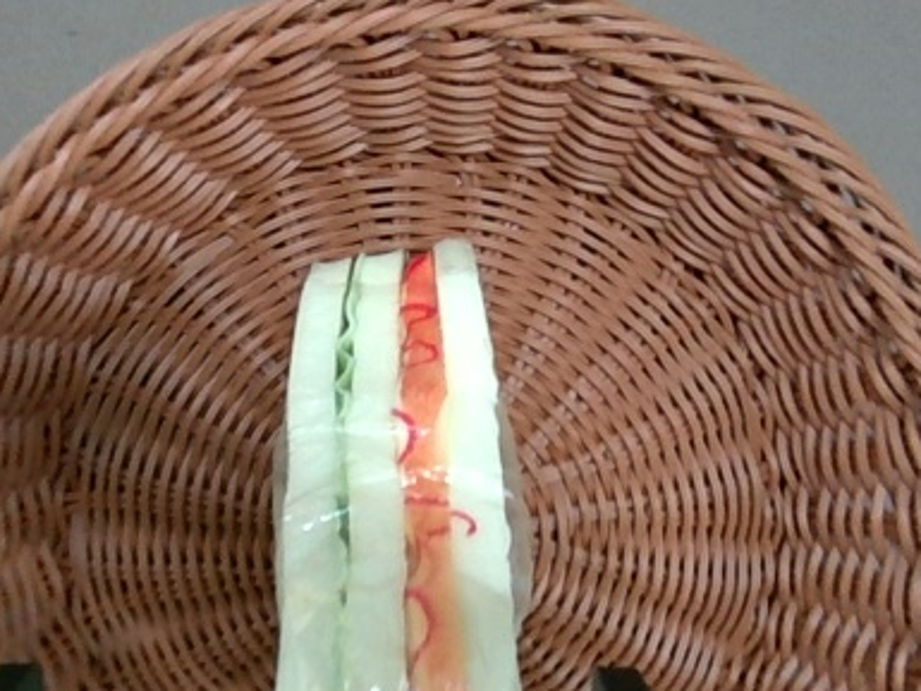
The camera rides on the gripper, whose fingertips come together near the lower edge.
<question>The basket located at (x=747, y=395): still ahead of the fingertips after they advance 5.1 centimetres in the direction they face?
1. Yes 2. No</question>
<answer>1. Yes</answer>
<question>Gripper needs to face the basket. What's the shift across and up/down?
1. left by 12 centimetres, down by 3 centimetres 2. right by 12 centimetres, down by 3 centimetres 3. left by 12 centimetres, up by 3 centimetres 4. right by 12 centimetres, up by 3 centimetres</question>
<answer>4. right by 12 centimetres, up by 3 centimetres</answer>
